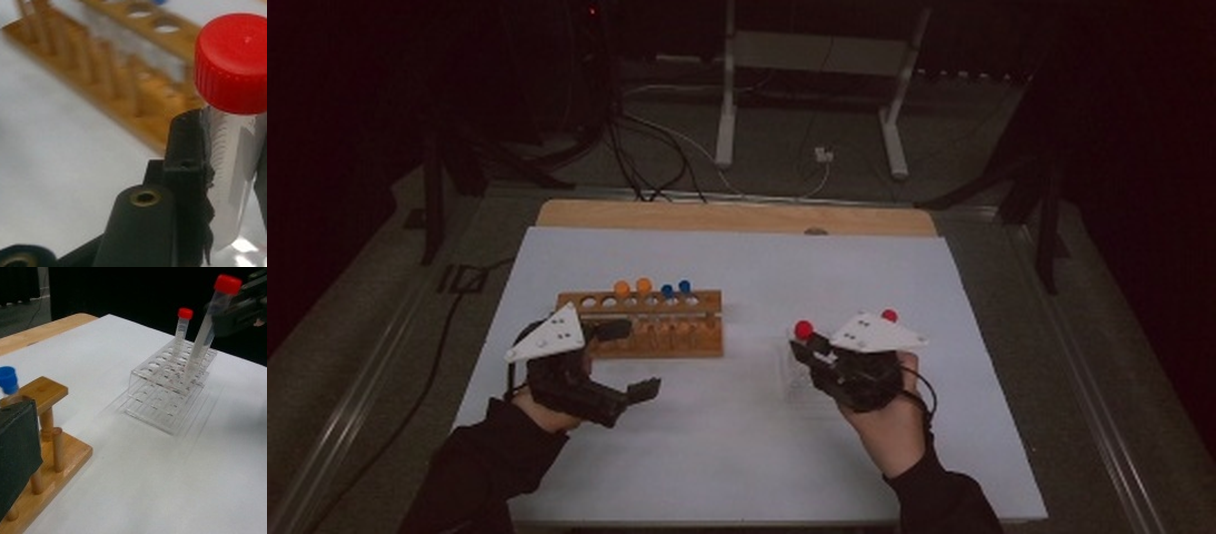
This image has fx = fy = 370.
The distance of pixel <172, 14> from the red cap at <244, 64> is about 24 centimeters.
The distance of pixel <148, 74> from pixel <56, 250> is about 17 centimeters.
The distance of pixel <94, 190> from pixel <188, 235> is about 22 centimeters.
The distance of pixel <151, 178> from pixel <199, 170> is about 2 centimeters.
